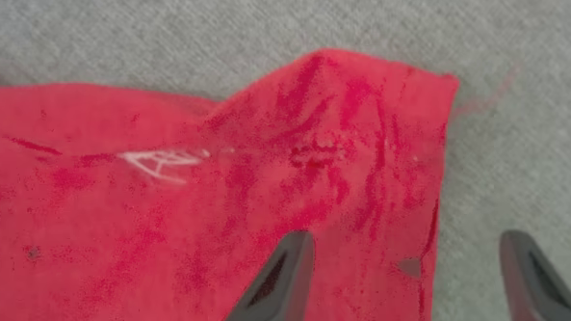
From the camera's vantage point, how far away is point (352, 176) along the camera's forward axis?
13.3 cm

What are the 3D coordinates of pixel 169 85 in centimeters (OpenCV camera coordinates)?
(-3.1, -2.0, 14.3)

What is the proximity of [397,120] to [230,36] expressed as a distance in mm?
52

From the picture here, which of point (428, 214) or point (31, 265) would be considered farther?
point (31, 265)

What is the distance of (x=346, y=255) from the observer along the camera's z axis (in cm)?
13.5

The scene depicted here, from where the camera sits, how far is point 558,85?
130 millimetres

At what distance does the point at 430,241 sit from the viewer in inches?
5.12

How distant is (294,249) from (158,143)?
57mm

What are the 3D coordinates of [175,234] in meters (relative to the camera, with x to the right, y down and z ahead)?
(-0.030, 0.021, 0.142)

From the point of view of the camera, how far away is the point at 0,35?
0.15 m

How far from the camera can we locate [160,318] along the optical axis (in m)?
0.14

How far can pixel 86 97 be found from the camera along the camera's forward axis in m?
0.14

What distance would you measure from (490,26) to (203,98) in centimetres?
8.5

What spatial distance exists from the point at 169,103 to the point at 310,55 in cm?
4.0

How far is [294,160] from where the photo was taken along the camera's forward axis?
13.6 centimetres

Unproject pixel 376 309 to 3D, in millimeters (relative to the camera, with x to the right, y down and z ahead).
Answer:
(26, 44, 133)

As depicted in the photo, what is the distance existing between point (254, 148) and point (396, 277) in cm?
5.5

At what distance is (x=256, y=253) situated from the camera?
0.14 m

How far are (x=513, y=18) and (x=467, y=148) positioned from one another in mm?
40
